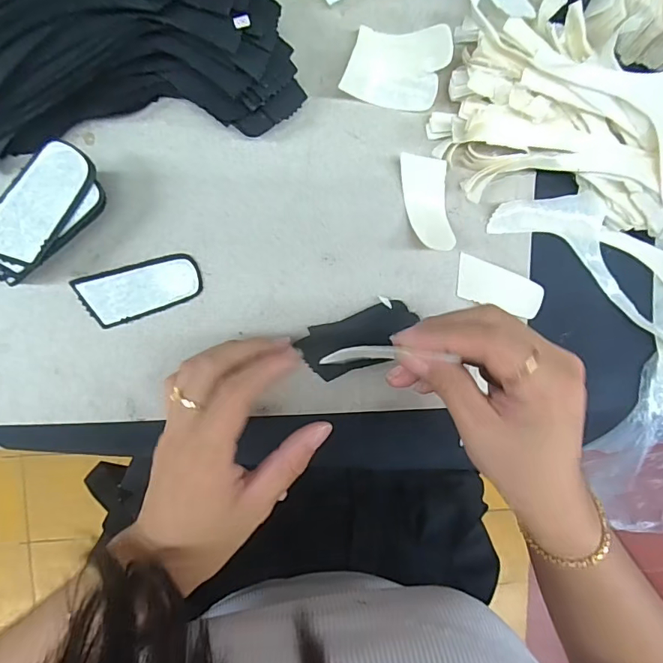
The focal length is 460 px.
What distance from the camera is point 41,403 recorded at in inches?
11.37

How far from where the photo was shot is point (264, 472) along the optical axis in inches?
9.43

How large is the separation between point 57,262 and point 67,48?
4.59 inches

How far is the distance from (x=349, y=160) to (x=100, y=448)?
268 millimetres

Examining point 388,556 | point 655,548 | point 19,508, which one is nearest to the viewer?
point 388,556

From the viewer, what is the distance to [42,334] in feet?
0.942

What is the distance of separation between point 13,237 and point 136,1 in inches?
5.28

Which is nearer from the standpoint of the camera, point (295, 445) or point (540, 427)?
point (540, 427)

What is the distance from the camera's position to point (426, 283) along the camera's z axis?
31.3 centimetres

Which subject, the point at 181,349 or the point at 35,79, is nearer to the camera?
the point at 35,79

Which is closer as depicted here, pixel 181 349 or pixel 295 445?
pixel 295 445

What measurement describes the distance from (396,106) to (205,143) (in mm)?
120

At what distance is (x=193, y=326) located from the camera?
29.6cm

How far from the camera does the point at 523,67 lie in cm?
27.0

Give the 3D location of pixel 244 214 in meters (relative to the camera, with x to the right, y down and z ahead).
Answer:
(-0.055, -0.074, 0.292)

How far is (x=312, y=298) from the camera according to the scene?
30.6 cm

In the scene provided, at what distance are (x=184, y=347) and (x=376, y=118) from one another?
19.1 centimetres

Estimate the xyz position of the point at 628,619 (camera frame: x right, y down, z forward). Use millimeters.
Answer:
(172, 168, 270)

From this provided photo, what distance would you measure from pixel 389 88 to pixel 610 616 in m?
0.341

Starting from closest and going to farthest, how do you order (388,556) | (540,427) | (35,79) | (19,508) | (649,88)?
(540,427) → (35,79) → (649,88) → (388,556) → (19,508)

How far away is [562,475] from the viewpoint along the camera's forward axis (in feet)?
0.757

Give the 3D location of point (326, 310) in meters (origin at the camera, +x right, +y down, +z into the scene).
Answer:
(-0.003, -0.014, 0.308)

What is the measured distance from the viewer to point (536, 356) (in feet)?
0.665
